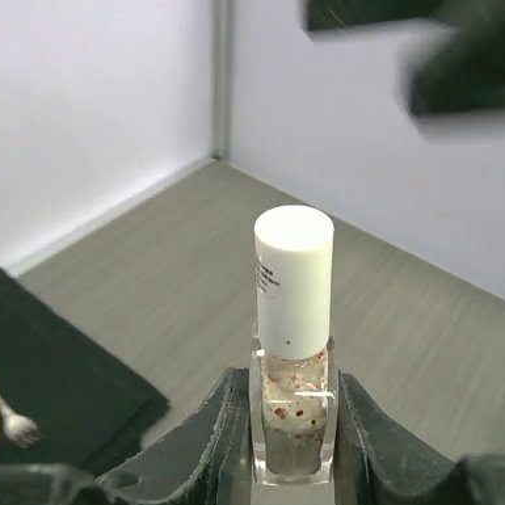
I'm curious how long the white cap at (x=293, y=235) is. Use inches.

1.3 inches

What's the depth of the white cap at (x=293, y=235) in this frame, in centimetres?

9.8 centimetres

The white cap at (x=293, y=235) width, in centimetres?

1.5 centimetres

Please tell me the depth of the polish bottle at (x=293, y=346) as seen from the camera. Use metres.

0.112 metres

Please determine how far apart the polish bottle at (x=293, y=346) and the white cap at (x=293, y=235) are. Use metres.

0.026 metres

